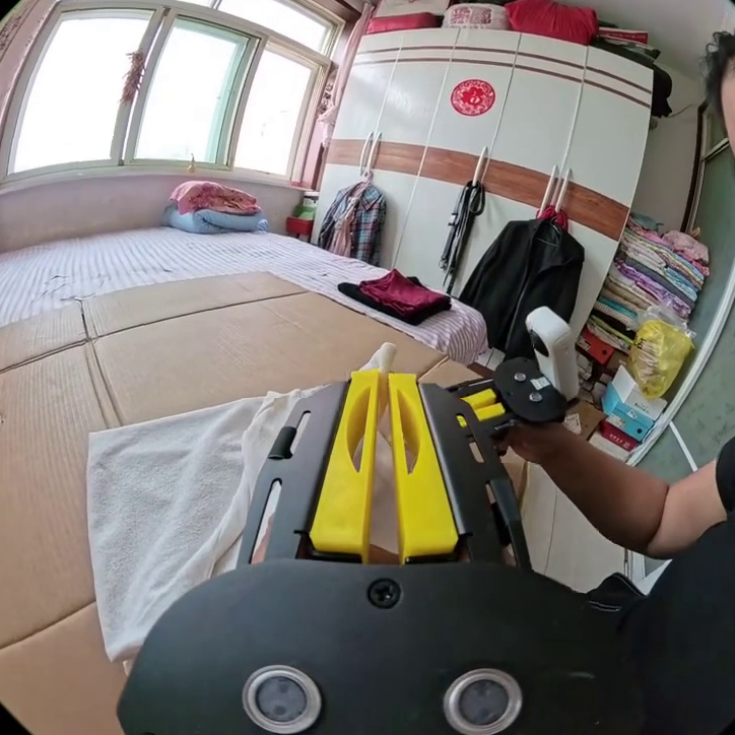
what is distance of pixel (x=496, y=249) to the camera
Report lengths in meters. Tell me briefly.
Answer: Along the camera's viewing axis, pixel (x=496, y=249) is 1.888 meters out.
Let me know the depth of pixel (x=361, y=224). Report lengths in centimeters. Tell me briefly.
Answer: In this image, the depth of pixel (x=361, y=224) is roughly 243.9 centimeters.
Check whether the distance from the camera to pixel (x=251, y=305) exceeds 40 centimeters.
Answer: Yes
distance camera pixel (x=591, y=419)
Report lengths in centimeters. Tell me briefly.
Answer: Seen from the camera, pixel (x=591, y=419) lies at a depth of 171.5 centimeters.
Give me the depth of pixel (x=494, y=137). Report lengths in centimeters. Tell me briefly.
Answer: The estimated depth of pixel (x=494, y=137) from the camera is 171.3 centimeters.
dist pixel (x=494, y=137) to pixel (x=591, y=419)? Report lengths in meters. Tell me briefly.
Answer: As the crow flies, pixel (x=494, y=137) to pixel (x=591, y=419) is 2.328 meters.
